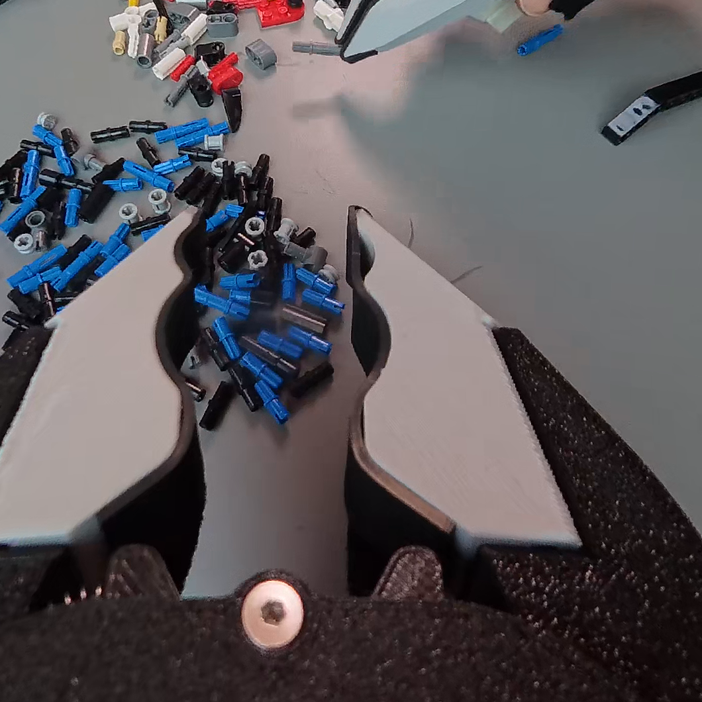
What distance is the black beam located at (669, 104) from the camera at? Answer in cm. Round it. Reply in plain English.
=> It's about 22 cm away.
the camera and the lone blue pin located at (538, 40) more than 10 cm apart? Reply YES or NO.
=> YES
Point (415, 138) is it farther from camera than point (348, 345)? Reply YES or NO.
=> YES
